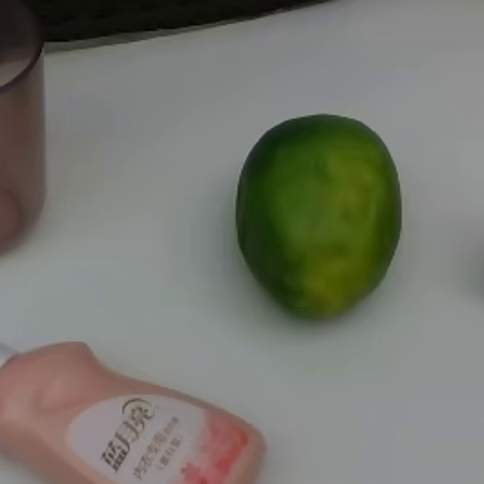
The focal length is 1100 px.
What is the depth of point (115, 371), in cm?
43.4
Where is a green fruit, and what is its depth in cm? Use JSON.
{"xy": [318, 199], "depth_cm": 41.1}
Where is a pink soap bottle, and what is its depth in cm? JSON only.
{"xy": [145, 455], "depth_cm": 37.6}
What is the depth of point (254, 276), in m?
0.462
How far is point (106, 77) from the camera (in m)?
0.533
